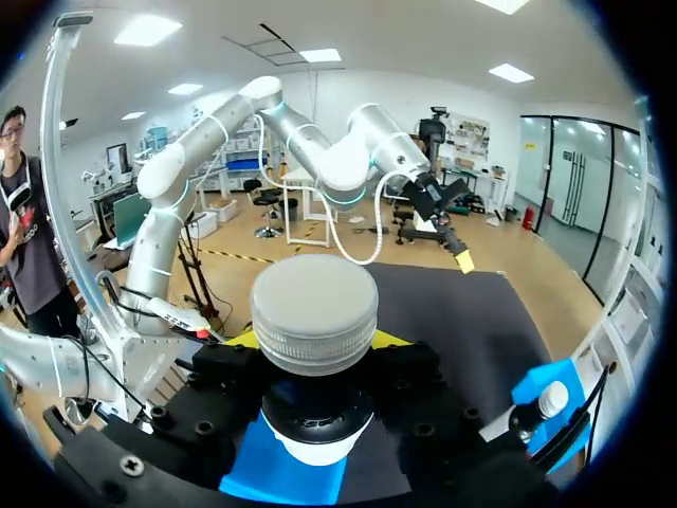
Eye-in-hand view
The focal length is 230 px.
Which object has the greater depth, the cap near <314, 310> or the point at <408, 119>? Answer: the point at <408, 119>
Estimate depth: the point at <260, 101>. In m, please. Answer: 0.499 meters
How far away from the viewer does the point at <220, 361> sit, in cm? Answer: 7.5 centimeters
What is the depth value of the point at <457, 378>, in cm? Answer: 32.4 centimeters
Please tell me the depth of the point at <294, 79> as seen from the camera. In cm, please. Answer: 340.3 centimeters
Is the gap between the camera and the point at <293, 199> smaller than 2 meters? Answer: no
